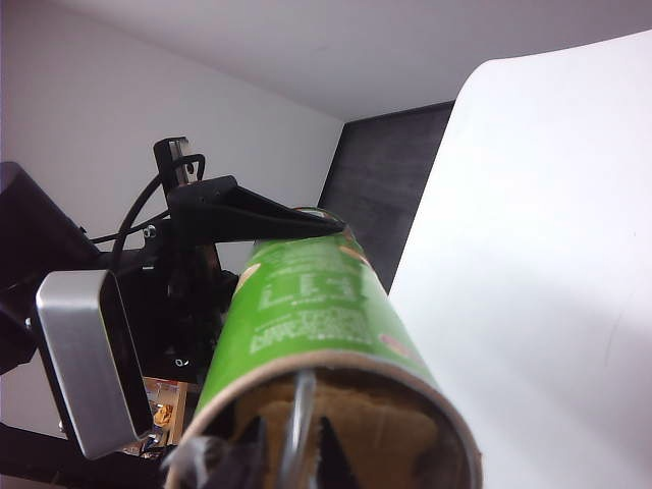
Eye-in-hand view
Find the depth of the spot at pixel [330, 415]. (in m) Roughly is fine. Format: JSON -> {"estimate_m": 0.09}
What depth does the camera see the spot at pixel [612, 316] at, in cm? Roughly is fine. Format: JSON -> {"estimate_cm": 31}
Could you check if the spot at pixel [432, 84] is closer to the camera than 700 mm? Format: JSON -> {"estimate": false}
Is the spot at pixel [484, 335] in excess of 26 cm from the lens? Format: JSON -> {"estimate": true}
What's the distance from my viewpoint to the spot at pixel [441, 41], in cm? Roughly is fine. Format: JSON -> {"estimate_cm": 135}
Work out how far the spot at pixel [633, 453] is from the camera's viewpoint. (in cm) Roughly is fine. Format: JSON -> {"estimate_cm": 27}
